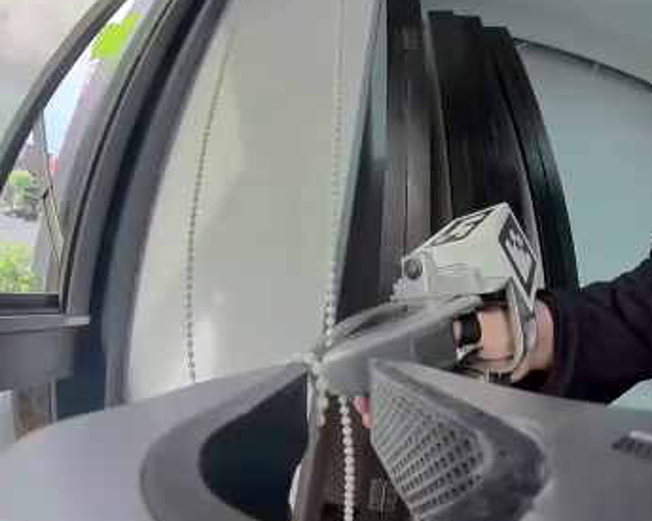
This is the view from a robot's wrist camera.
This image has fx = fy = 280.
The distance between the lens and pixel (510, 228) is 0.185 meters.
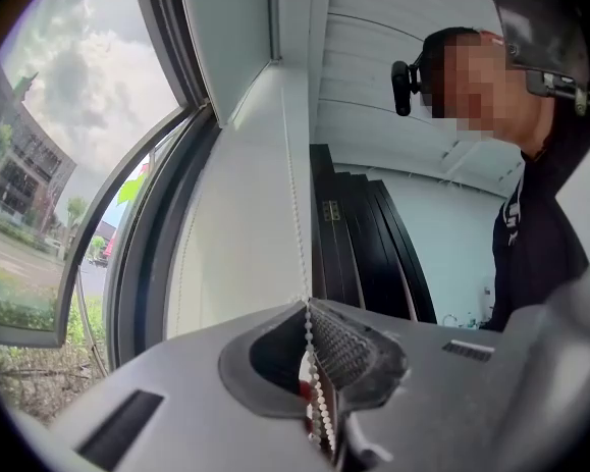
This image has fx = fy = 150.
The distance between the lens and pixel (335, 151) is 1.572 meters.
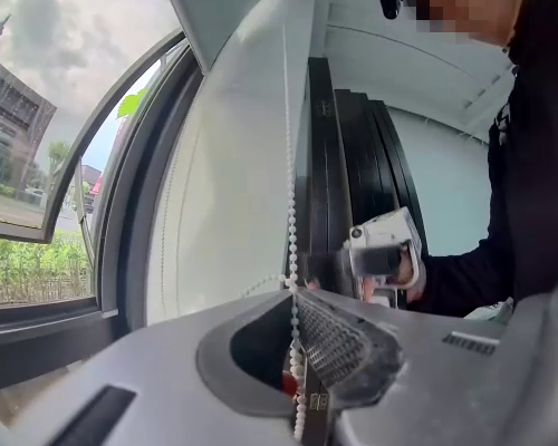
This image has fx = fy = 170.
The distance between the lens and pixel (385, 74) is 1.067 meters.
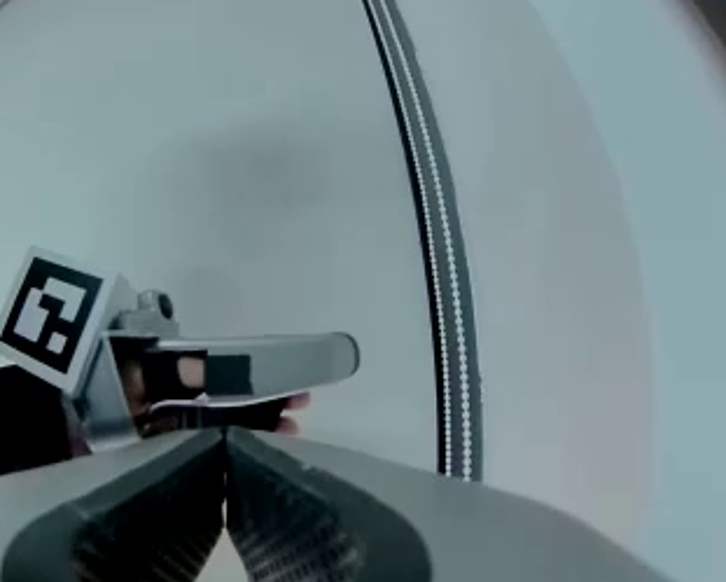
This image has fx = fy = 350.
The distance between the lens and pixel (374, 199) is 0.396 meters.
